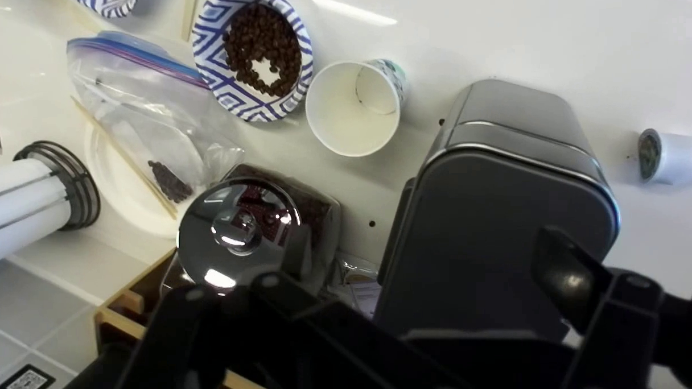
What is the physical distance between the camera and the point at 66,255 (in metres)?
0.72

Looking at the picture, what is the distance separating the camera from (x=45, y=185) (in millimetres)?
647

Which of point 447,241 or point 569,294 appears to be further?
point 447,241

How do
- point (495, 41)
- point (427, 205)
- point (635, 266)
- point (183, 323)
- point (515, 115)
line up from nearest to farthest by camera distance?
1. point (183, 323)
2. point (427, 205)
3. point (515, 115)
4. point (495, 41)
5. point (635, 266)

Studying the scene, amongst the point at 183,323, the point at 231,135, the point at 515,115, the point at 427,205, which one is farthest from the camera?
the point at 231,135

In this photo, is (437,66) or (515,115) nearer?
(515,115)

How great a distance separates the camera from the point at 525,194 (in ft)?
0.82

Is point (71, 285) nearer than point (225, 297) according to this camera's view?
No

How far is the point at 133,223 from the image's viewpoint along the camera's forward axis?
0.69 metres

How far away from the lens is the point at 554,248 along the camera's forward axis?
0.14m

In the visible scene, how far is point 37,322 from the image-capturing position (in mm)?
618

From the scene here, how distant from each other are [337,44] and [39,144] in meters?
0.56

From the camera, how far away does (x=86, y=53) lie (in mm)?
558

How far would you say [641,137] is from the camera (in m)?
0.41

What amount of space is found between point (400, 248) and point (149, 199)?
0.51 m

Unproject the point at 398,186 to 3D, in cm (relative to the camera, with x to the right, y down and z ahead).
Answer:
(6.5, -1.0, 51.9)

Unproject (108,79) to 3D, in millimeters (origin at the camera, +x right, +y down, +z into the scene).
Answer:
(-325, -158, 571)

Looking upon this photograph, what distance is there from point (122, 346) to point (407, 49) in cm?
48.4

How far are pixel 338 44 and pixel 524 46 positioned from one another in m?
0.19

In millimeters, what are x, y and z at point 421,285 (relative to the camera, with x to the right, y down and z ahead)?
(56, 67, 307)

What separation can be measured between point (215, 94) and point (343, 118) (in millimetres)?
176

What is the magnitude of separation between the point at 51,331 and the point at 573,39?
0.77 m

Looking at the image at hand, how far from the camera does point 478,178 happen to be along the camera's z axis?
255 mm
